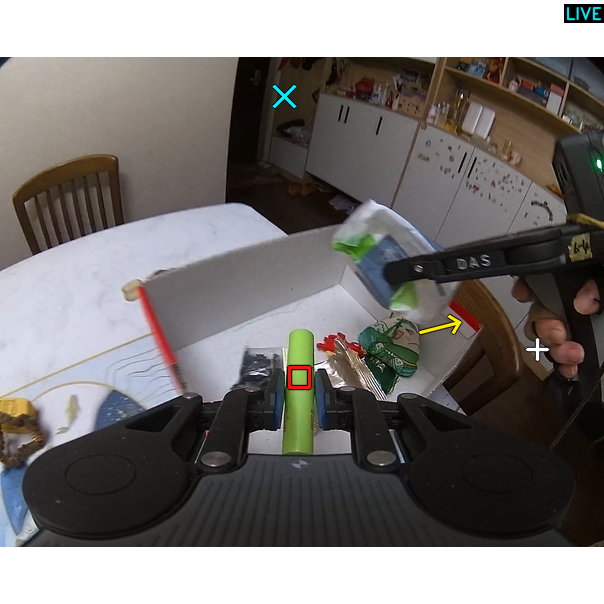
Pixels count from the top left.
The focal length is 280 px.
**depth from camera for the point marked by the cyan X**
approximately 2328 mm

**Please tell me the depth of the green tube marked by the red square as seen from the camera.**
approximately 140 mm

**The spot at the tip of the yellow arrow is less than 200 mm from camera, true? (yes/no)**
no

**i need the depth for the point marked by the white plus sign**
approximately 1358 mm

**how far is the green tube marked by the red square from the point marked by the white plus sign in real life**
approximately 2008 mm

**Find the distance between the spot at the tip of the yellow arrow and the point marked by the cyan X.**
approximately 3030 mm

